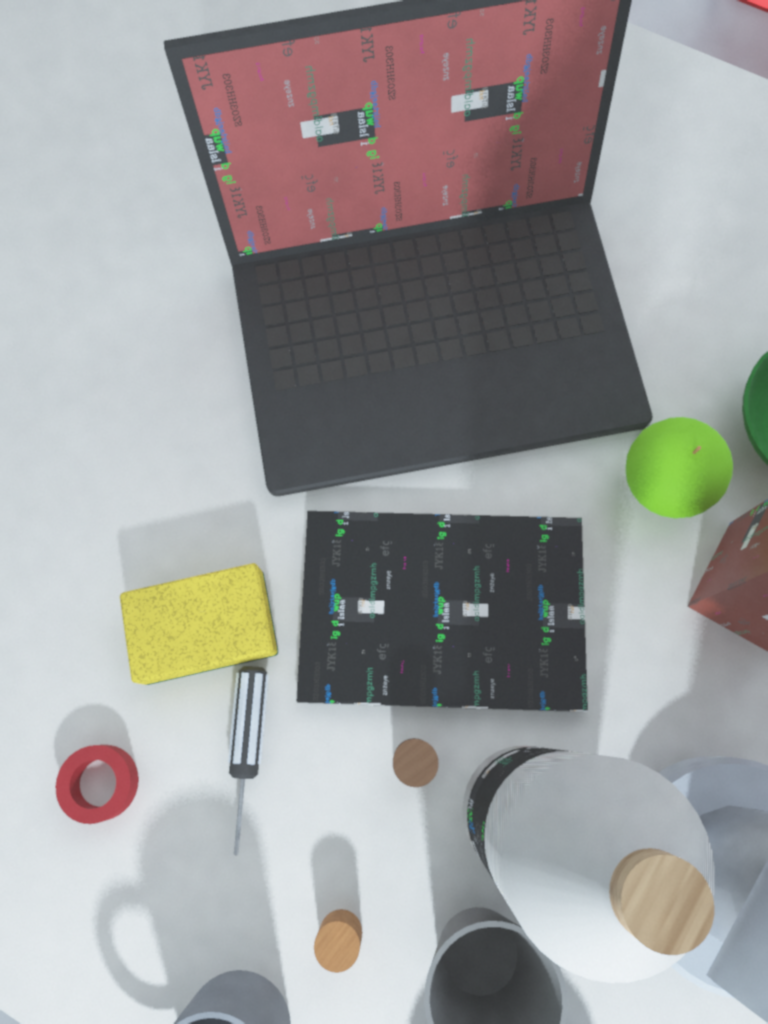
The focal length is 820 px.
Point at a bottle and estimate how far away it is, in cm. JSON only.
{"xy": [593, 859], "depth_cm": 29.7}
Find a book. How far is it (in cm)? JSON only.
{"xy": [443, 611], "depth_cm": 58.9}
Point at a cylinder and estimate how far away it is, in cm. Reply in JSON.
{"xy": [338, 941], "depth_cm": 51.3}
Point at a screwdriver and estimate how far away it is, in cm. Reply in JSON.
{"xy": [247, 731], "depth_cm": 56.2}
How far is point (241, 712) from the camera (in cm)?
56.5
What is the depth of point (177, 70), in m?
0.518
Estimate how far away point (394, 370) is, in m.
0.640
